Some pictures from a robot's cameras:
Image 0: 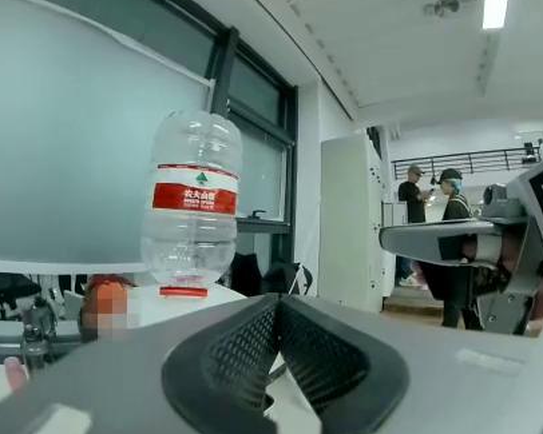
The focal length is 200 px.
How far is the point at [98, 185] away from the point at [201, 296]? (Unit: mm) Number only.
770
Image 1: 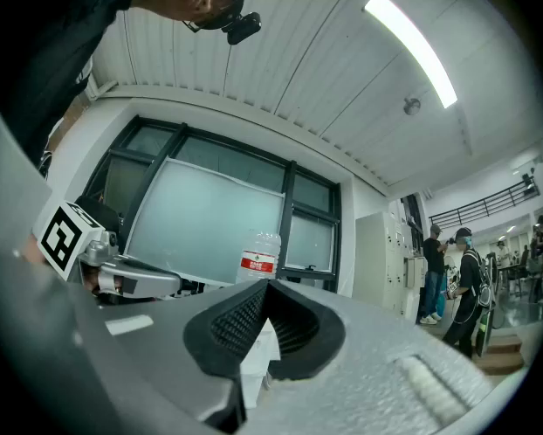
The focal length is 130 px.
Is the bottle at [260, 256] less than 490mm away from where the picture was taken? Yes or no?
No
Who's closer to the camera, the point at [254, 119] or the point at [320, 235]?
point at [254, 119]
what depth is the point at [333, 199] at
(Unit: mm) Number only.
2108
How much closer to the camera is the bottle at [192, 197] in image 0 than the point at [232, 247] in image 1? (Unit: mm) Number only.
947
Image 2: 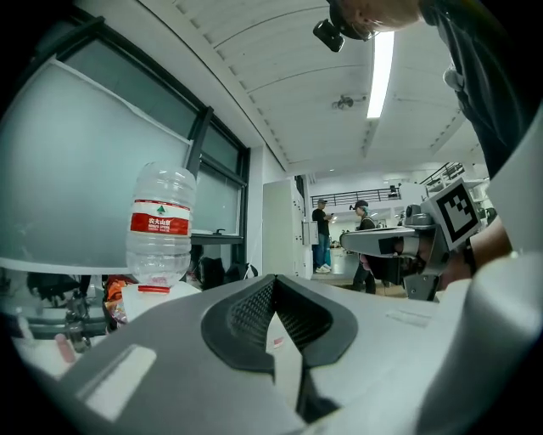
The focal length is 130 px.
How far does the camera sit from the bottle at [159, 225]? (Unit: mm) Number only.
308
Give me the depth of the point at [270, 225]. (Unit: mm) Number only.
1623
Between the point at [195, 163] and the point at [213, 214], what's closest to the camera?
point at [195, 163]
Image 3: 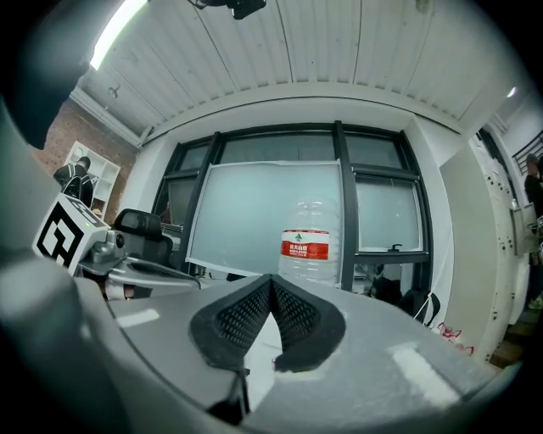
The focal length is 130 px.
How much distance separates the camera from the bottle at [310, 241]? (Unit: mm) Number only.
419
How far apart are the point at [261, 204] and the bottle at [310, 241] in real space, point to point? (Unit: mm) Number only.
902
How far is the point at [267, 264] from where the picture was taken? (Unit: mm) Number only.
1122
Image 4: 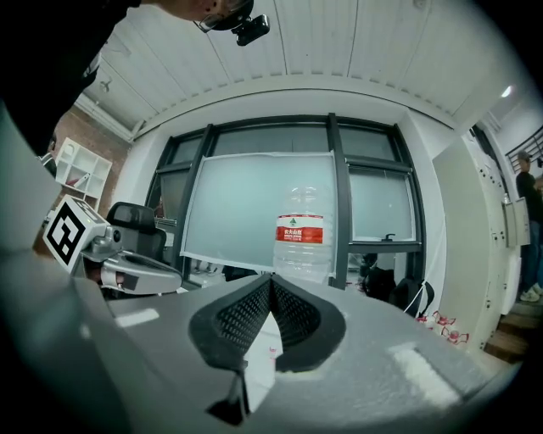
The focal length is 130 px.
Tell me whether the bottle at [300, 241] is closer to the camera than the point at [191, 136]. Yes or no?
Yes
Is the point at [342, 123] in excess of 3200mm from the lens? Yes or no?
No
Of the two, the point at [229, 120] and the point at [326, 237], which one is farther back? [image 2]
point at [326, 237]
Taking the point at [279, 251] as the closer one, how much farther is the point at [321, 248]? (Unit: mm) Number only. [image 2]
1127
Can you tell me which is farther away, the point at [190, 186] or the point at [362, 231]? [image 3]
point at [190, 186]
